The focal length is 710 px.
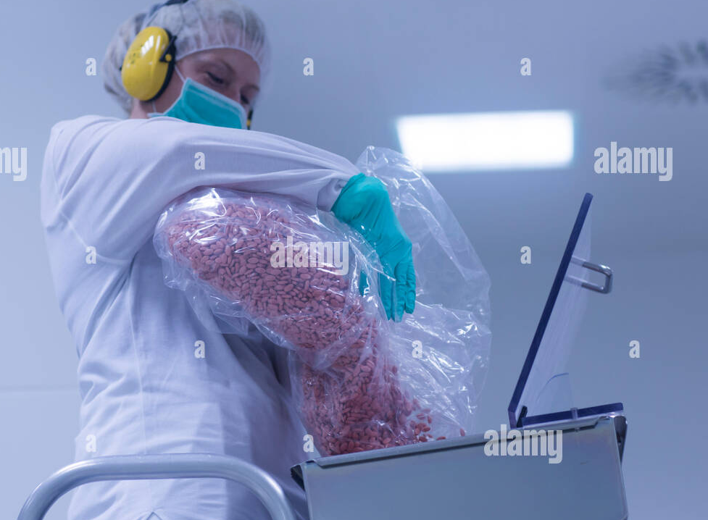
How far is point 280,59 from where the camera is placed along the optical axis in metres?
2.43

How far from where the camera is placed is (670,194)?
9.73 feet

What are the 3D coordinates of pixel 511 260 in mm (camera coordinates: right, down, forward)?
(682, 3, 3148)

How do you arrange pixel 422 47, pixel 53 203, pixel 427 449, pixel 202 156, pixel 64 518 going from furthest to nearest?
pixel 422 47
pixel 64 518
pixel 53 203
pixel 202 156
pixel 427 449

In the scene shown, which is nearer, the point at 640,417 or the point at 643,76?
the point at 643,76

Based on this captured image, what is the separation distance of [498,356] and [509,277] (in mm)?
354

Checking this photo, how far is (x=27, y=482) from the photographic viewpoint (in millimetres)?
2086

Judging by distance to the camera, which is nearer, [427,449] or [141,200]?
[427,449]

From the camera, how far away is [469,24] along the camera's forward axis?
8.15 feet

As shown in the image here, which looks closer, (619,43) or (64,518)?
(64,518)

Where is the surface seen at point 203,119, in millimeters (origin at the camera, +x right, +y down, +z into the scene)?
(-301, -282, 1419)

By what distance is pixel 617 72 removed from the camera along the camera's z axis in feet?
8.67

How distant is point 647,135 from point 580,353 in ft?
3.14

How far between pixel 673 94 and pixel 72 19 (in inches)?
85.1

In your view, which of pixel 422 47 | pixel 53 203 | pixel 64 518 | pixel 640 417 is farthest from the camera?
pixel 640 417

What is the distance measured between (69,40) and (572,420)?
2.13 meters

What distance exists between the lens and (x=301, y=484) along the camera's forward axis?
2.63ft

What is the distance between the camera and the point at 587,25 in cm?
254

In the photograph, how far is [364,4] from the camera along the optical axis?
2418mm

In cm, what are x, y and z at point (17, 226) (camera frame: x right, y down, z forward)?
(-109, -11, 224)

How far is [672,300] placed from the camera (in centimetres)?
318

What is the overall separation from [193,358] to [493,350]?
229cm

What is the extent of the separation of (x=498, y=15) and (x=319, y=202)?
1.69m
